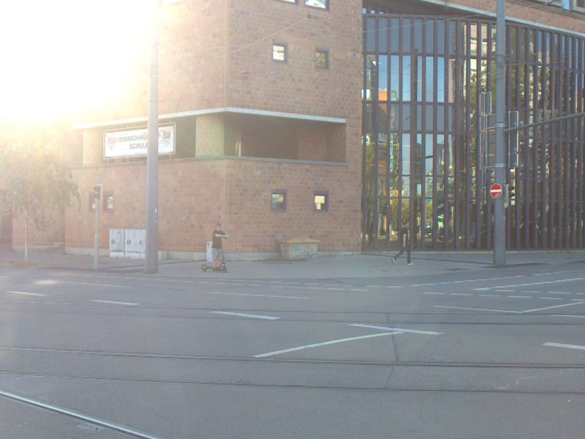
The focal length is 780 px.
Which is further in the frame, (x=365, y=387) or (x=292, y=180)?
(x=292, y=180)

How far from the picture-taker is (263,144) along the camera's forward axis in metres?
43.1

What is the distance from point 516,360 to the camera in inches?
346

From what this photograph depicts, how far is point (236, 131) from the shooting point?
139 ft

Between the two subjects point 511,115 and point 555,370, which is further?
point 511,115

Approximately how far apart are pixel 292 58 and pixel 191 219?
28.5 ft

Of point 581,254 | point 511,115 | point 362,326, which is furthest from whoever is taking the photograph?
point 581,254

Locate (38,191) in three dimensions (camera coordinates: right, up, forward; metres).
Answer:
(-11.10, 1.18, 34.40)

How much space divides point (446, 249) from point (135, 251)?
15714mm

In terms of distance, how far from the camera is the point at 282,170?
36.5 metres

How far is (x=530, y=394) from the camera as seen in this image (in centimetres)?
705

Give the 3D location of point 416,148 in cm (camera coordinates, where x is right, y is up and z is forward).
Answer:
(735, 401, 4613)

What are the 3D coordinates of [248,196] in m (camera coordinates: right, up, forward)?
(-1.99, 1.02, 35.54)

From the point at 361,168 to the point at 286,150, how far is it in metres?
4.36

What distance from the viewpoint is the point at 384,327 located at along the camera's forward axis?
11.5 m

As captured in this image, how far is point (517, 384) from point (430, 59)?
37.4 m

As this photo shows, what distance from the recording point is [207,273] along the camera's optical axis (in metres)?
27.4

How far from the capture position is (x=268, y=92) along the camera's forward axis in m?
36.1

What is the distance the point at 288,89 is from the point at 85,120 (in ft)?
38.9

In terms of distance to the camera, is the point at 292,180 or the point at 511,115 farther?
the point at 292,180

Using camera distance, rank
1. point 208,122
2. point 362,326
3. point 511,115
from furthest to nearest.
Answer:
point 208,122 → point 511,115 → point 362,326

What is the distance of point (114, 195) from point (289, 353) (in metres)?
32.1

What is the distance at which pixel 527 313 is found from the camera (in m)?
13.4
